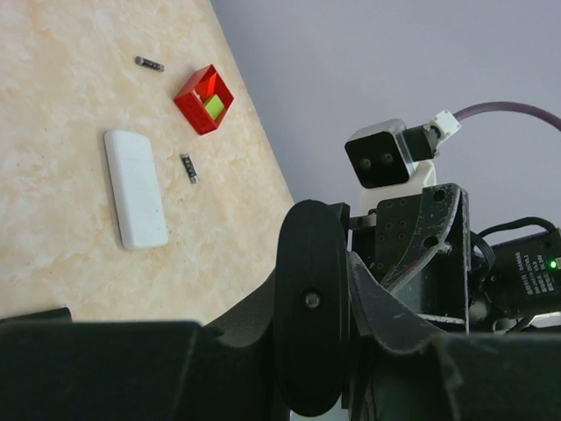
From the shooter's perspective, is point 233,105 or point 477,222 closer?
point 233,105

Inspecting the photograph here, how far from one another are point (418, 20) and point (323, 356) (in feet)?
2.36

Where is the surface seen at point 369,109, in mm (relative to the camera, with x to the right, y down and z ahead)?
(178, -202, 741)

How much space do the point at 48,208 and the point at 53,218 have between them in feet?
0.03

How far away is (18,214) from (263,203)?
0.41m

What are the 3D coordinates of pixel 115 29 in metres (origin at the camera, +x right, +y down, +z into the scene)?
(-0.203, -0.225, 0.491)

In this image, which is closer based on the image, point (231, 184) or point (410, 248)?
point (410, 248)

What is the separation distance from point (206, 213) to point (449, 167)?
487mm

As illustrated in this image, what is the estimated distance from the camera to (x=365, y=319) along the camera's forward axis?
0.09 meters

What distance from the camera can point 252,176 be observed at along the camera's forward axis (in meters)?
0.69

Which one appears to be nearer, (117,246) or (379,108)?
(117,246)

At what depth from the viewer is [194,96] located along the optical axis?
0.54 metres

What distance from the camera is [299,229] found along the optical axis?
0.283 ft

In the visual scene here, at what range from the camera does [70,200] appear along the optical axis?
384 mm

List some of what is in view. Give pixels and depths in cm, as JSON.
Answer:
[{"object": "white remote", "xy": [135, 188], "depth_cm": 43.3}]

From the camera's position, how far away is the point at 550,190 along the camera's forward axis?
68.1 centimetres

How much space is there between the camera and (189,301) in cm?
48.5

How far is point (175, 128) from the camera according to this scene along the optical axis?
1.786ft
